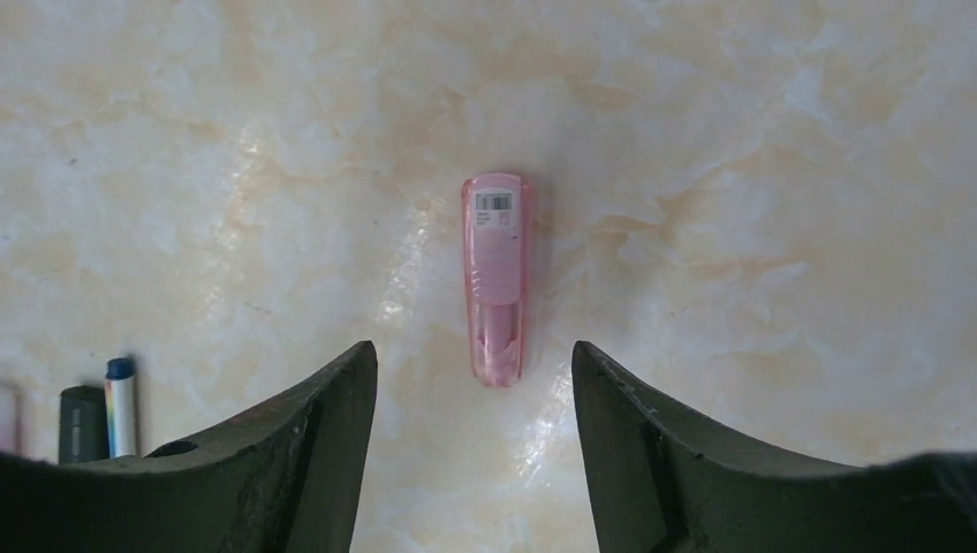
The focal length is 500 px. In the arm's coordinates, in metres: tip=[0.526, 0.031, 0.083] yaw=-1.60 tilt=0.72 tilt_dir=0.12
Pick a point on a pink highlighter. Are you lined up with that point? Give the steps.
Pink highlighter: pixel (497, 192)
Spot straight below the gripper: (492, 315)
Gap right in the image ≈ 0.002 m
Gap up in the image ≈ 0.047 m
Image right, in the arm's axes = (cos(yaw), sin(yaw)) = (cos(-1.60), sin(-1.60)) = (-0.029, -1.000)
Image up, in the arm's axes = (-sin(yaw), cos(yaw)) = (1.000, -0.029)
Move = gap right × image right + gap up × image up = 0.002 × (-0.029, -1.000) + 0.047 × (1.000, -0.029) = (0.047, -0.003) m
New position = tip + move = (0.526, 0.031) + (0.047, -0.003) = (0.573, 0.028) m
Distance to move = √(0.047² + (-0.003)²) = 0.047 m
Lined up (within 0.02 m)? 0.047 ≥ 0.02, so no
